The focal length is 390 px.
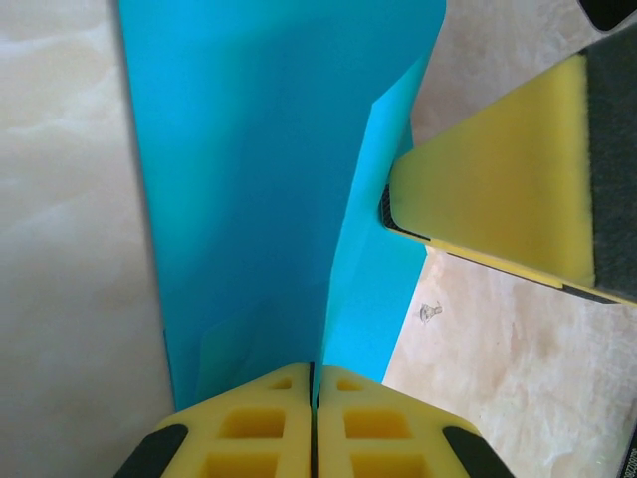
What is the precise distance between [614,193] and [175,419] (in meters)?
0.078

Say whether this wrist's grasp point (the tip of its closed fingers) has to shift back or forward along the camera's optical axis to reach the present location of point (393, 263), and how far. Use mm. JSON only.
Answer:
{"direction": "forward", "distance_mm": 38}

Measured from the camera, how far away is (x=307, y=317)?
10.5 centimetres

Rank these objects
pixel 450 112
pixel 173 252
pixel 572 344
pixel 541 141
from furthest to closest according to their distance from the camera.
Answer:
pixel 572 344
pixel 450 112
pixel 173 252
pixel 541 141

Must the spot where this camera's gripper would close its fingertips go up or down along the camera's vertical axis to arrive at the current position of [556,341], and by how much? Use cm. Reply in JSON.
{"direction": "down", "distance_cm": 2.3}

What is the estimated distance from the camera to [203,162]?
90 mm

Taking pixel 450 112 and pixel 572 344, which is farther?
pixel 572 344

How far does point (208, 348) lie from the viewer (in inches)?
3.51

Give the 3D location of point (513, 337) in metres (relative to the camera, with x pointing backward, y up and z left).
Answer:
(-0.189, -0.046, -0.098)

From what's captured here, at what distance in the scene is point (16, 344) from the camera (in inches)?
2.60

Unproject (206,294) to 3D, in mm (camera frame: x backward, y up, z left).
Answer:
(-90, -12, 24)

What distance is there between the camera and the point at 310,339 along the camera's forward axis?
105mm

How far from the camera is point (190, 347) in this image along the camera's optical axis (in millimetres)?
86

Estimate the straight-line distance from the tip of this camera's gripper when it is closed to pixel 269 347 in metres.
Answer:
0.015

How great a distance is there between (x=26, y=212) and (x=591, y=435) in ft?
1.094

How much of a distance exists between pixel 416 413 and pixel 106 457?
0.193 ft

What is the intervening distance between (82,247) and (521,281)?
19.6 centimetres

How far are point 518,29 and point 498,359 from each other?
17.6cm

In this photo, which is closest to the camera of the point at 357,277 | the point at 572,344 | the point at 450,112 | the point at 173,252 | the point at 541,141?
the point at 541,141

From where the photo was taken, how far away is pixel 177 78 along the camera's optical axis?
86mm

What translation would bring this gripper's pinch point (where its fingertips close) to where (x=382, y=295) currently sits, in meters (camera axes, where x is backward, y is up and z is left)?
(-0.035, 0.017, -0.022)

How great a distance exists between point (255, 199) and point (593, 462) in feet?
0.988

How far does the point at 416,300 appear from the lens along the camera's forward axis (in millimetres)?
140

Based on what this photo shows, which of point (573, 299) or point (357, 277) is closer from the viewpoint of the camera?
point (357, 277)

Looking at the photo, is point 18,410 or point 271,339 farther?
point 271,339

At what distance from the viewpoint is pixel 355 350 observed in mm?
119

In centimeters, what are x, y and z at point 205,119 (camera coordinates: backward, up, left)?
(-9.0, 2.8, 2.5)
